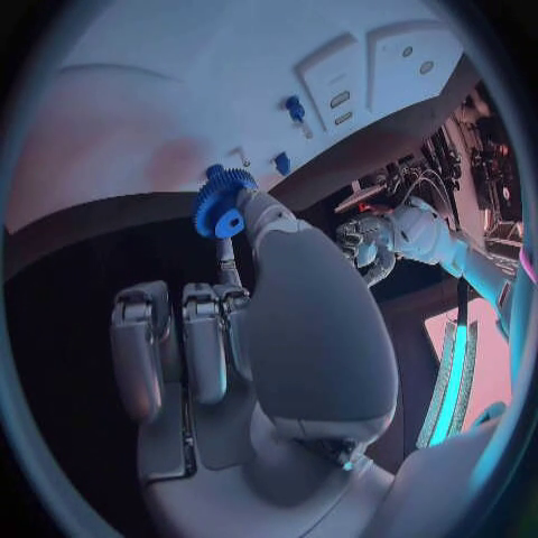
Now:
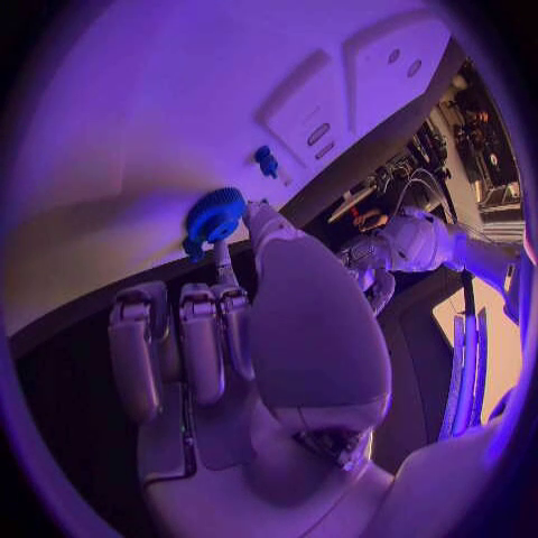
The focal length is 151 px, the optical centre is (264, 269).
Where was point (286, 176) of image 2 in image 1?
[308, 129]
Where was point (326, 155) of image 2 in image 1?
[344, 123]
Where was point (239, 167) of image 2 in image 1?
[271, 111]
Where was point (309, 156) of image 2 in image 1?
[330, 119]
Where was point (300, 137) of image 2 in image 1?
[325, 97]
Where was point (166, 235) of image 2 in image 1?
[195, 155]
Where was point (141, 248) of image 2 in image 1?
[170, 161]
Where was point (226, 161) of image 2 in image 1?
[263, 98]
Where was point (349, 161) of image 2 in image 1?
[363, 142]
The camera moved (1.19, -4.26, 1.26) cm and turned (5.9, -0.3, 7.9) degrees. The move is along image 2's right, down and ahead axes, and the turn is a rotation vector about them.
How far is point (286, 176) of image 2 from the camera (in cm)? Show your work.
Match in image 1: (308, 129)
Lens distortion: too large to triangulate
Depth by eye ~ 13.9 cm
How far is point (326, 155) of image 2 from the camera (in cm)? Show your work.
Match in image 1: (344, 123)
Lens distortion: too large to triangulate
Depth by eye ~ 15.7 cm
